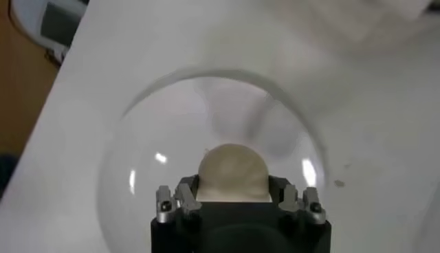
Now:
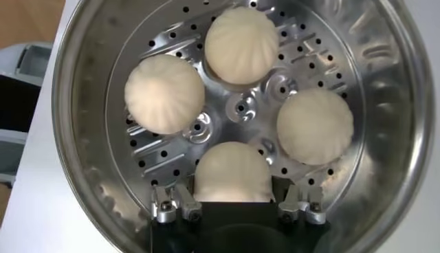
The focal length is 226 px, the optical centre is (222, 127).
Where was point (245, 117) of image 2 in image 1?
out of view
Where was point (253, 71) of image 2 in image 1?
out of view
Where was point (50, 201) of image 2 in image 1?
out of view
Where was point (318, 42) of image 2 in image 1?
out of view
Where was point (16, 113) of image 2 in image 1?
out of view
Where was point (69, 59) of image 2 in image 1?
out of view
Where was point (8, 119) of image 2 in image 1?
out of view
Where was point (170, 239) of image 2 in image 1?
on the gripper
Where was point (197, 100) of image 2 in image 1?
out of view
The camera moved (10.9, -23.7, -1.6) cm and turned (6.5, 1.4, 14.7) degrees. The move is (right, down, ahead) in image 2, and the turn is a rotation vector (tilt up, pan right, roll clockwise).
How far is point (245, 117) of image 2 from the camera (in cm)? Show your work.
Match in image 1: out of view, so can't triangulate
Estimated depth ≈ 24.3 cm
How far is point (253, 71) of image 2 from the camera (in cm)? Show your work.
Match in image 1: out of view, so can't triangulate
Estimated depth ≈ 21.6 cm
